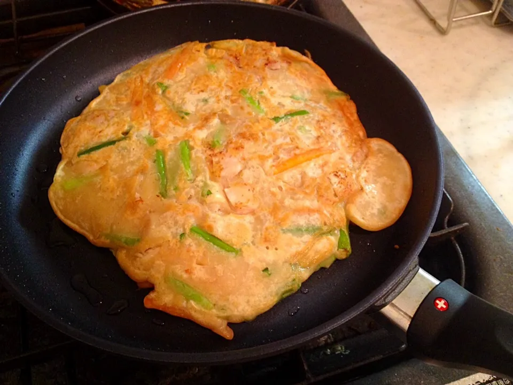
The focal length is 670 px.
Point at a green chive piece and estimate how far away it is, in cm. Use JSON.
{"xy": [309, 230], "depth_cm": 42.0}
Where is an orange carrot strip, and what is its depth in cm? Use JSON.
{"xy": [300, 159], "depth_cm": 43.7}
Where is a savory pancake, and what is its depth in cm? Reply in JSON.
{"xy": [225, 176], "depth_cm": 43.0}
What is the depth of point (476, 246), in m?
0.448
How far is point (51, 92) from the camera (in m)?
0.482
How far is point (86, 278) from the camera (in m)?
0.421
